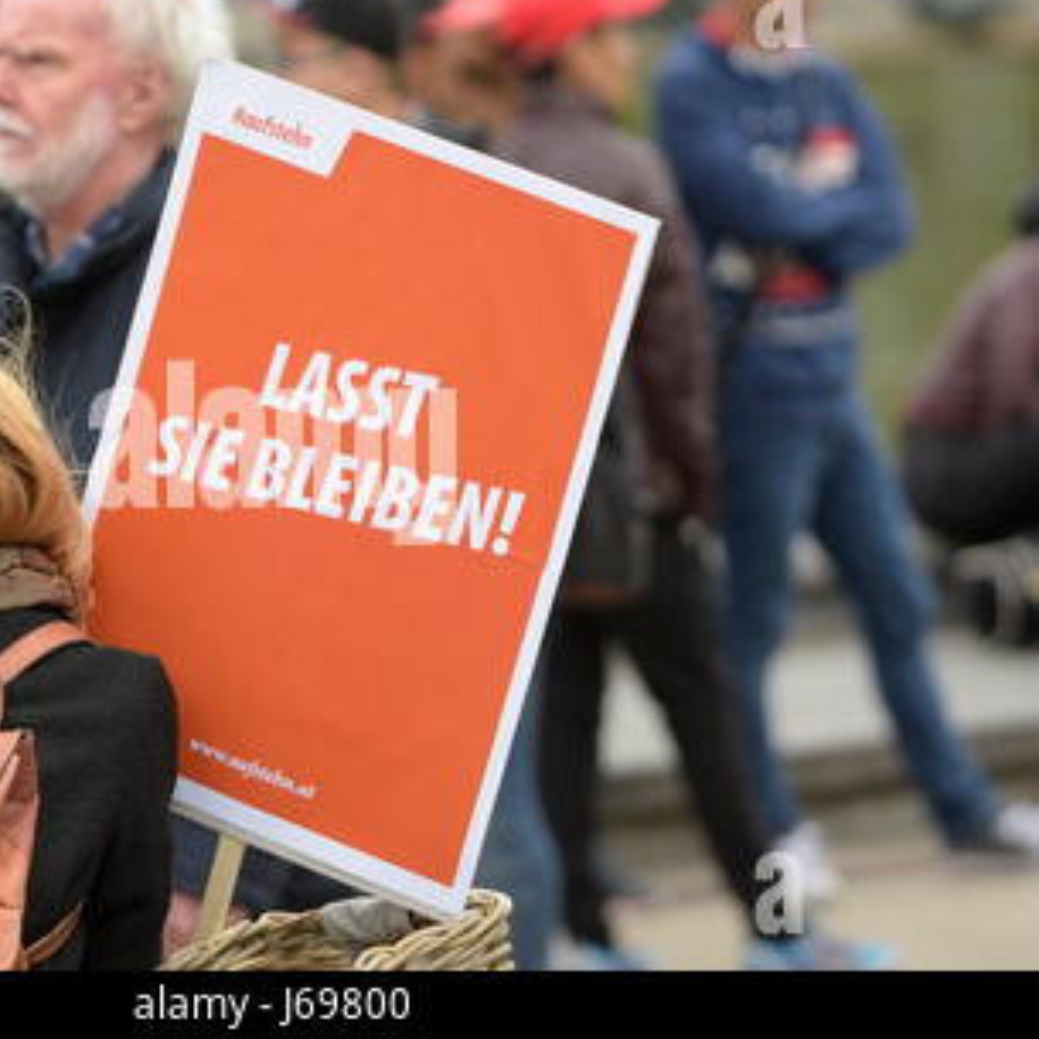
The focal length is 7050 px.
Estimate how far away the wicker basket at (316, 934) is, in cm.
719.5
